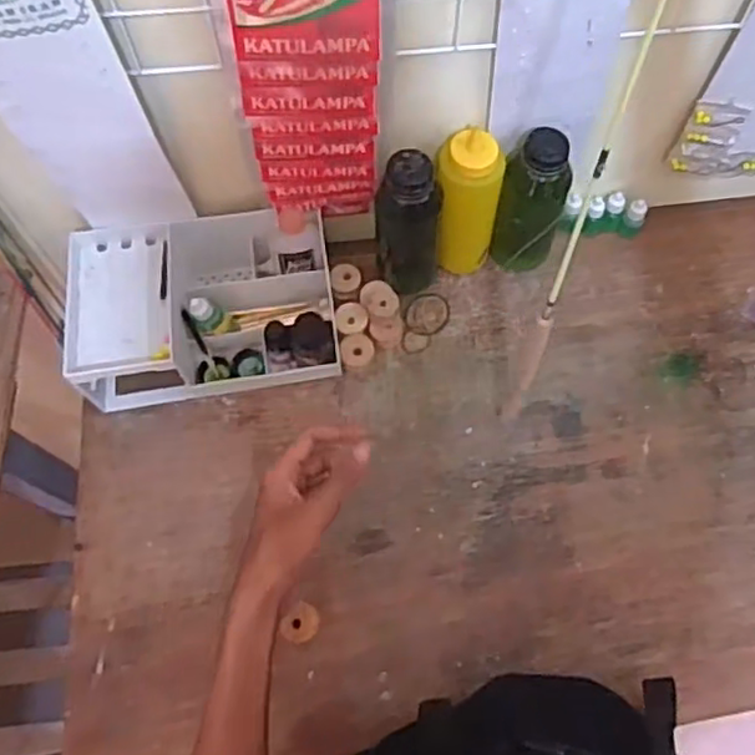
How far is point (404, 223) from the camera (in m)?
0.722
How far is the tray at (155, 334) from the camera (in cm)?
74.2
